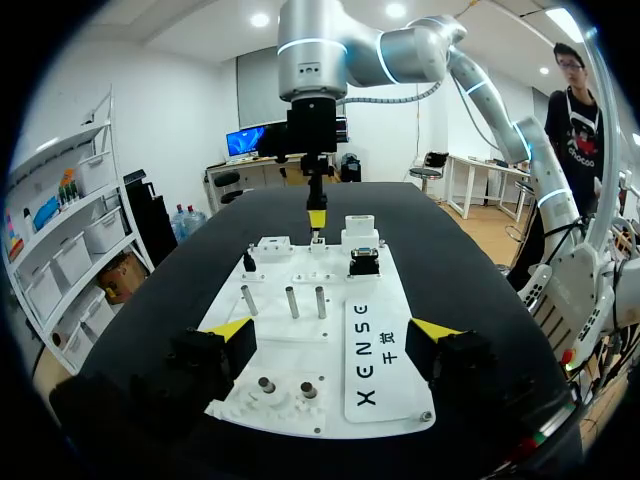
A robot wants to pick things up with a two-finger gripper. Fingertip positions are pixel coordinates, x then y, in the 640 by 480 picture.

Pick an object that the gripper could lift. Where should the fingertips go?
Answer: [[256, 248], [299, 245]]

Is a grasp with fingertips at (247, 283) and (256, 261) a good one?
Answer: Yes

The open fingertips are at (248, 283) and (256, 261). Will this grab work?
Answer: Yes

